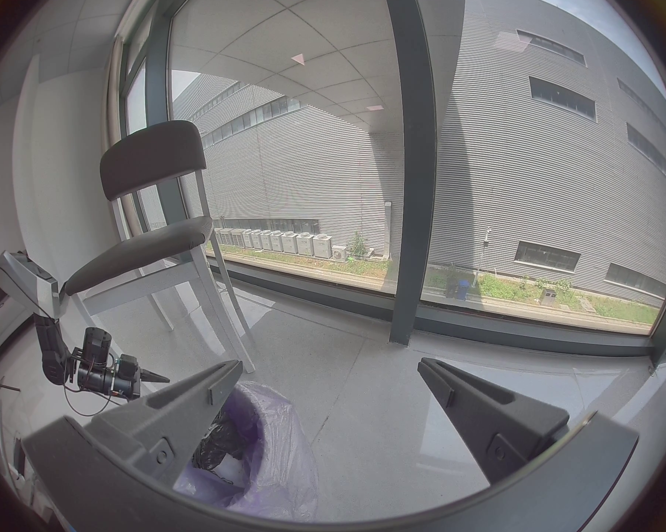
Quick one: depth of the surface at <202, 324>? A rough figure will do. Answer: 0.71 m
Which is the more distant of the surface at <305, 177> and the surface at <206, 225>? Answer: the surface at <305, 177>
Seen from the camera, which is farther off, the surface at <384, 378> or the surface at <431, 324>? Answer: the surface at <431, 324>
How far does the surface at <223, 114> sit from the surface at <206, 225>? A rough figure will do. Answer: 0.67 m
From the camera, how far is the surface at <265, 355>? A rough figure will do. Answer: 0.58 m
